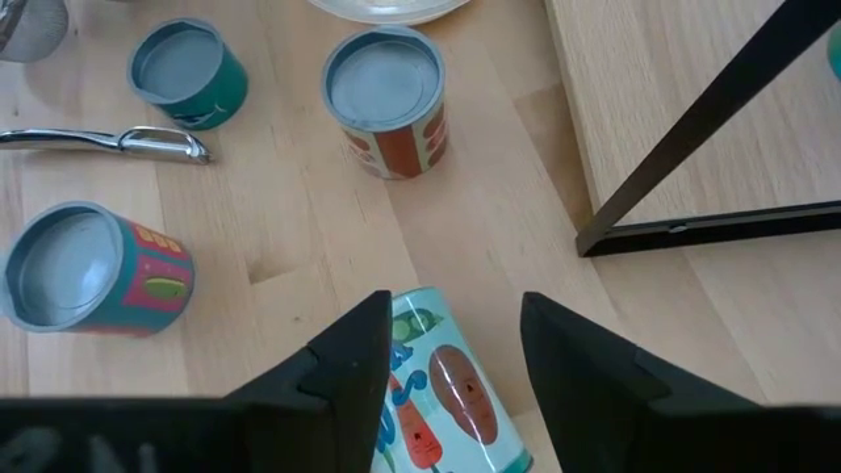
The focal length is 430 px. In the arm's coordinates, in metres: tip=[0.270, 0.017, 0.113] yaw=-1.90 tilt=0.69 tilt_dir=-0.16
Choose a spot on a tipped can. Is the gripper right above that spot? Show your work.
Tipped can: at (447, 393)
Going straight down, the gripper lands at: (470, 338)
Error right in the image ≈ -0.009 m
Error up in the image ≈ -0.022 m
Image right, in the arm's axes = (cos(yaw), sin(yaw)) = (cos(-1.90), sin(-1.90)) = (-0.323, -0.946)
Image up, in the arm's axes = (-sin(yaw), cos(yaw)) = (0.946, -0.323)
Move = error right · image right + error up · image up = -0.009 · (-0.323, -0.946) + (-0.022) · (0.946, -0.323) = (-0.018, 0.016) m
Goal = tip + move = (0.270, 0.017) + (-0.018, 0.016) = (0.252, 0.033) m
Distance to move = √((-0.018)² + 0.016²) = 0.024 m
Lined up (within 0.02 m)? 0.024 ≥ 0.02, so no
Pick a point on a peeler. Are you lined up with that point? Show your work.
Peeler: at (112, 139)
Going straight down, the gripper lands at: (470, 338)
Error right in the image ≈ -0.226 m
Error up in the image ≈ 0.129 m
Image right, in the arm's axes = (cos(yaw), sin(yaw)) = (cos(-1.90), sin(-1.90)) = (-0.323, -0.946)
Image up, in the arm's axes = (-sin(yaw), cos(yaw)) = (0.946, -0.323)
Move = error right · image right + error up · image up = -0.226 · (-0.323, -0.946) + 0.129 · (0.946, -0.323) = (0.195, 0.172) m
Goal = tip + move = (0.270, 0.017) + (0.195, 0.172) = (0.465, 0.189) m
Distance to move = √(0.195² + 0.172²) = 0.260 m
Lined up (within 0.02 m)? 0.260 ≥ 0.02, so no
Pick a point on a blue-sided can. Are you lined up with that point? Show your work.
Blue-sided can: at (92, 268)
Going straight down, the gripper lands at: (470, 338)
Error right in the image ≈ -0.184 m
Error up in the image ≈ 0.034 m
Image right, in the arm's axes = (cos(yaw), sin(yaw)) = (cos(-1.90), sin(-1.90)) = (-0.323, -0.946)
Image up, in the arm's axes = (-sin(yaw), cos(yaw)) = (0.946, -0.323)
Move = error right · image right + error up · image up = -0.184 · (-0.323, -0.946) + 0.034 · (0.946, -0.323) = (0.092, 0.163) m
Goal = tip + move = (0.270, 0.017) + (0.092, 0.163) = (0.362, 0.180) m
Distance to move = √(0.092² + 0.163²) = 0.187 m
Lined up (within 0.02 m)? 0.187 ≥ 0.02, so no
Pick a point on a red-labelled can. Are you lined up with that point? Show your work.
Red-labelled can: at (385, 97)
Going straight down, the gripper lands at: (470, 338)
Error right in the image ≈ -0.038 m
Error up in the image ≈ 0.117 m
Image right, in the arm's axes = (cos(yaw), sin(yaw)) = (cos(-1.90), sin(-1.90)) = (-0.323, -0.946)
Image up, in the arm's axes = (-sin(yaw), cos(yaw)) = (0.946, -0.323)
Move = error right · image right + error up · image up = -0.038 · (-0.323, -0.946) + 0.117 · (0.946, -0.323) = (0.123, -0.002) m
Goal = tip + move = (0.270, 0.017) + (0.123, -0.002) = (0.393, 0.015) m
Distance to move = √(0.123² + (-0.002)²) = 0.123 m
Lined up (within 0.02 m)? 0.123 ≥ 0.02, so no
